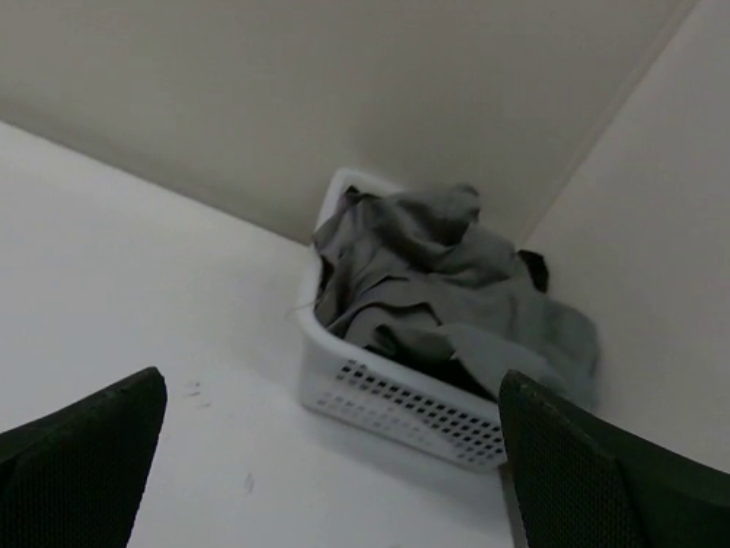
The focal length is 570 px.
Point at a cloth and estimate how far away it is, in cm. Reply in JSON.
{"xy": [429, 290], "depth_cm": 60.6}
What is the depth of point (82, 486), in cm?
10.4
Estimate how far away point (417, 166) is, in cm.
68.7
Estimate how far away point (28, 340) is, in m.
0.431
